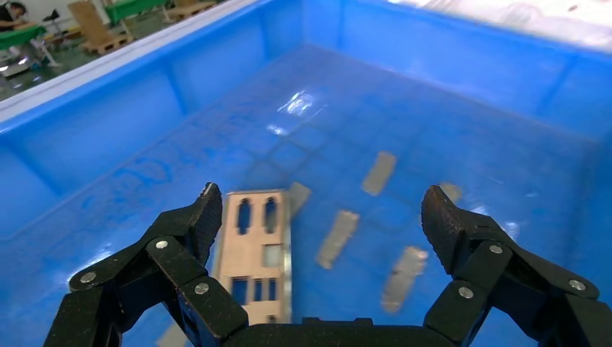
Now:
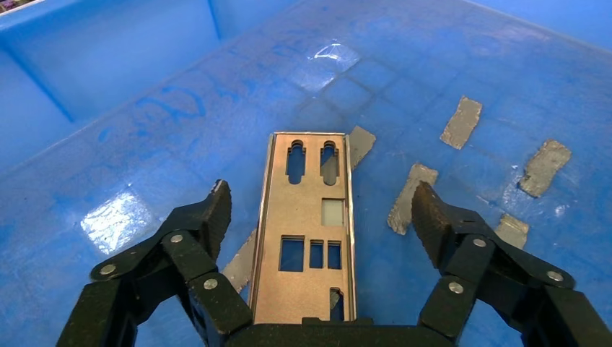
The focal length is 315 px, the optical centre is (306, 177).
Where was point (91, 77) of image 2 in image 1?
[76, 157]
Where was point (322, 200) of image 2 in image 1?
[264, 246]
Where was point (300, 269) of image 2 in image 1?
[244, 303]
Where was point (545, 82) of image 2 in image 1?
[445, 135]
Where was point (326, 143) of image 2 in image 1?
[270, 198]
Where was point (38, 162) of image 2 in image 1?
[29, 231]
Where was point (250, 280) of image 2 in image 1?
hidden
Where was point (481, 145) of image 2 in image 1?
[393, 191]
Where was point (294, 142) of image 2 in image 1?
[243, 200]
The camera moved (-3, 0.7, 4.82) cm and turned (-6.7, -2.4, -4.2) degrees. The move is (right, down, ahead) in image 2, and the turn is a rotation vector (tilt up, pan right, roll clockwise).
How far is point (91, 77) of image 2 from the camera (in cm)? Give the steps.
Match in image 1: (76, 157)
Lens distortion: small
With the camera's turn undone = (76, 157) rotated by (6.7, 2.4, 4.2) degrees = (95, 104)
Shift in y = 104 - 77 = 27 px
Pixels from centre = 104 - 177 = -73 px
Depth = (focal length * move down - pixels from centre * move ahead) / shift = (315 * 0.7 - (-73) * 4.82) / 27 = (220.5 - (-351.86)) / 27 = 572.36 / 27 = 21.2 cm
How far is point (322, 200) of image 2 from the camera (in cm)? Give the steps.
Match in image 1: (264, 246)
Lens distortion: small
With the camera's turn undone = (264, 246) rotated by (6.7, 2.4, 4.2) degrees = (275, 205)
Shift in x = 275 - 322 = -47 px
Pixels from centre = 275 - 306 = -31 px
Depth = (focal length * move right - pixels from centre * move ahead) / shift = (315 * (-3) - (-31) * 4.82) / (-47) = (-945 - (-149.42)) / (-47) = -795.58 / (-47) = 16.9 cm
